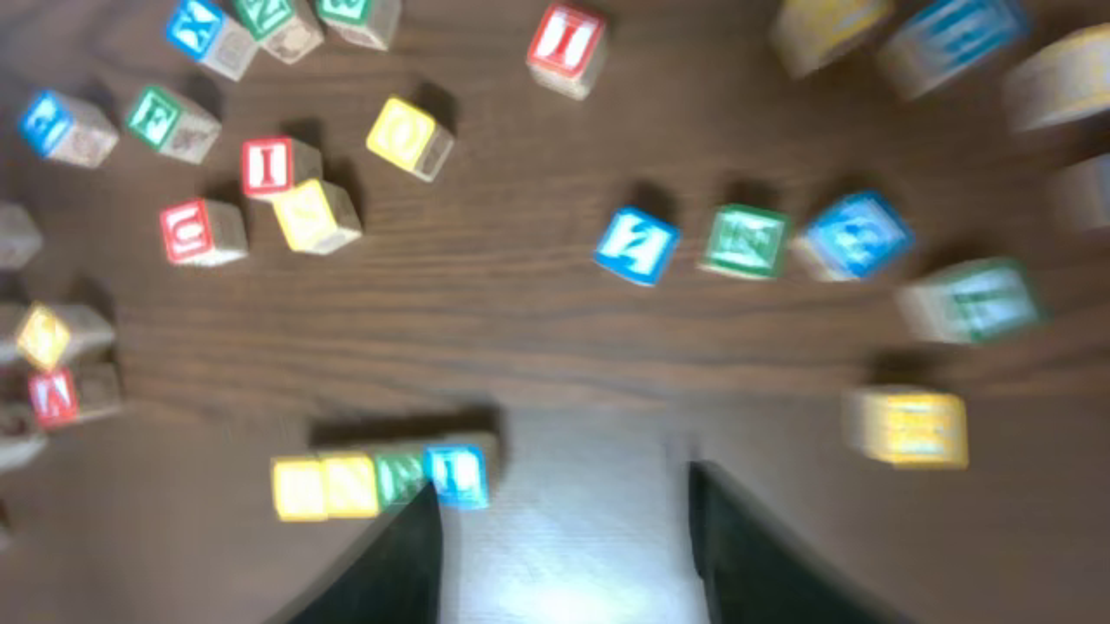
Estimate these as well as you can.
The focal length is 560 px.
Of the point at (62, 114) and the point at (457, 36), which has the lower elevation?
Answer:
The point at (457, 36)
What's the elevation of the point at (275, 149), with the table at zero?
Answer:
3.1 centimeters
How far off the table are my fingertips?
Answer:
21.3 centimeters
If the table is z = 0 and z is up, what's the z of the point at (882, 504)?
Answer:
0.0 centimeters
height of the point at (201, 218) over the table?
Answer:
3.1 centimeters
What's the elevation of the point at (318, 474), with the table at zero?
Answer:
3.2 centimeters
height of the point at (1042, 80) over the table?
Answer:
1.7 centimeters
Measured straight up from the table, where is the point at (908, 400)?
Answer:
3.0 centimeters
